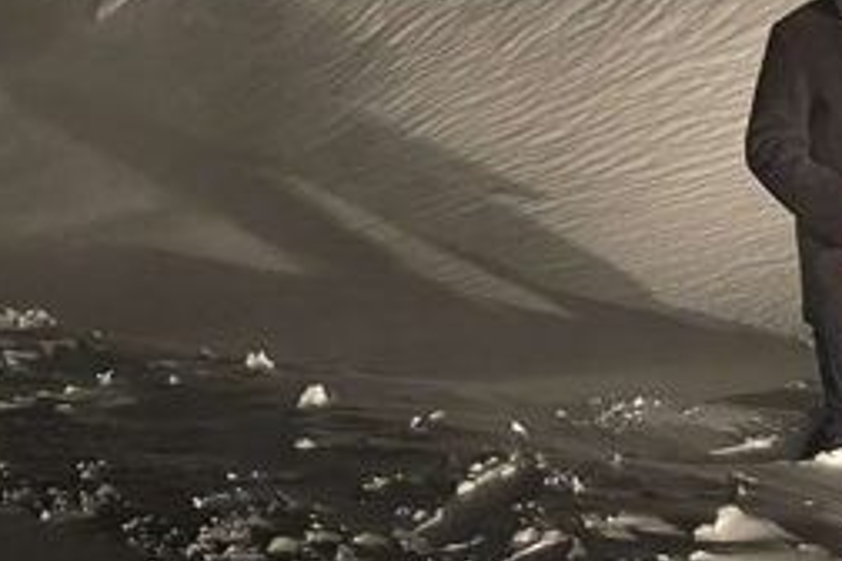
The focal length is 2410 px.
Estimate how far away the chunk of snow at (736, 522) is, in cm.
387.3
